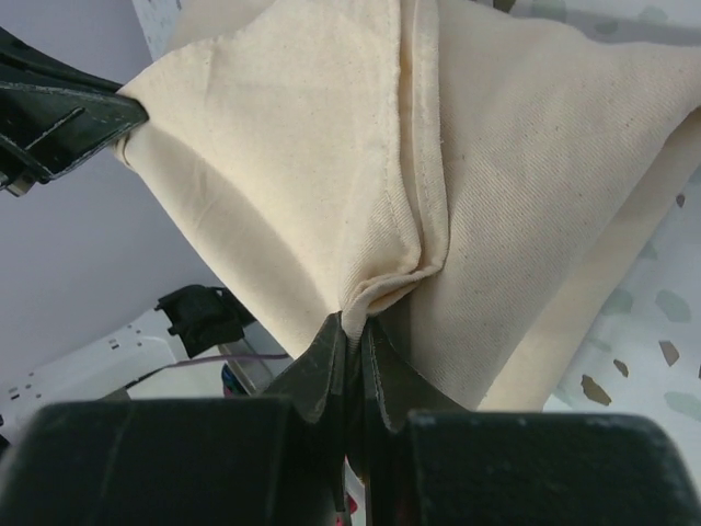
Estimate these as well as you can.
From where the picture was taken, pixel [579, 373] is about 24.2cm away.
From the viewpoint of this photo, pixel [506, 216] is 11.9cm away.
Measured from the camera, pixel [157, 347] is 52.0cm away.
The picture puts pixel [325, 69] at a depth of 16.9cm.
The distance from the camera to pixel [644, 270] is 18.3cm.
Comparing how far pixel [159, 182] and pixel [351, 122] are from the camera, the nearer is pixel [351, 122].
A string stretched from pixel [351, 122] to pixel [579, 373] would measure 19.0cm.
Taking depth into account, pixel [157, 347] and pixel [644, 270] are 50.7cm apart.
